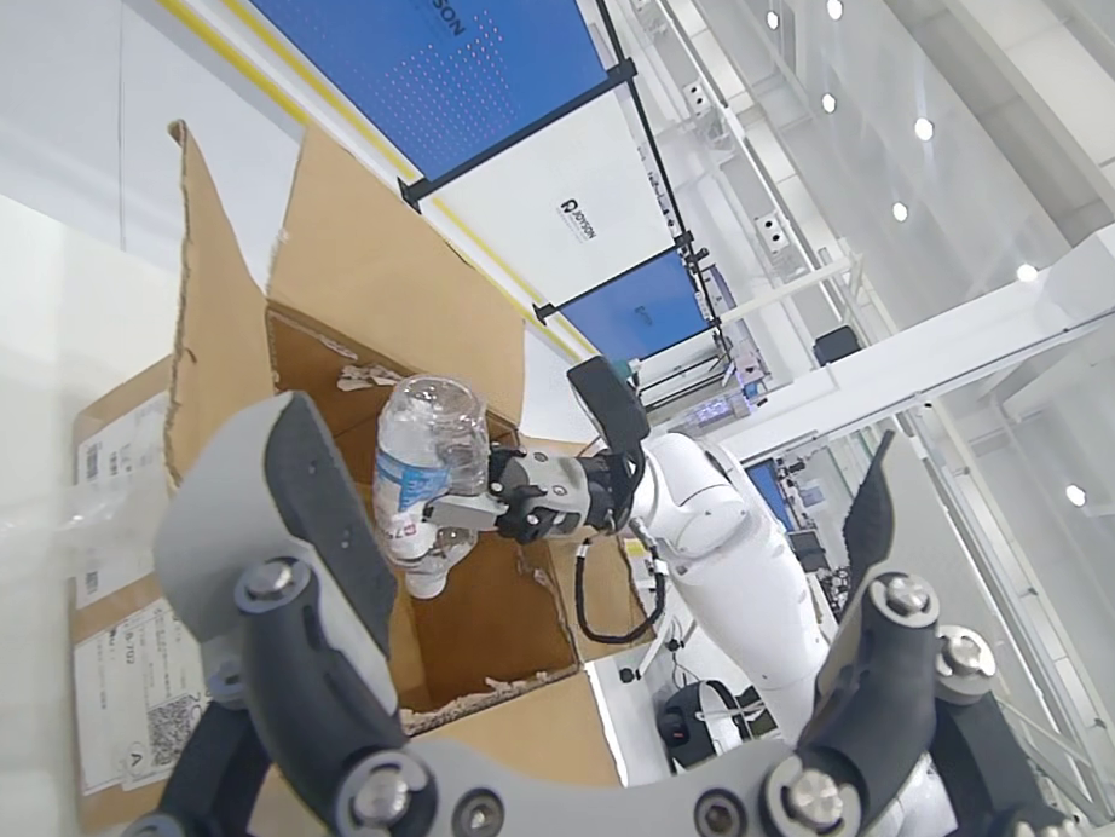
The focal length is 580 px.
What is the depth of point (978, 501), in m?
7.38
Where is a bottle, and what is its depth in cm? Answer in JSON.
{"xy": [434, 449], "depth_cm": 34.5}
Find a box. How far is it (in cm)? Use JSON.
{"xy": [370, 284], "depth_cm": 39.5}
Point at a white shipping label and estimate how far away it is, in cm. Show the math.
Location: (138, 683)
Opposite edges: (133, 615), (148, 782)
Size in pixels = sqrt((148 - 133)^2 + (782 - 615)^2) = 168 px
Physical size: about 8.0 cm
Distance = focal length * physical size / size in pixels = 580 * 8.0 / 168 = 27.6 cm
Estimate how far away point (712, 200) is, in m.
7.57
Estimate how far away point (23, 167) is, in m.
0.99
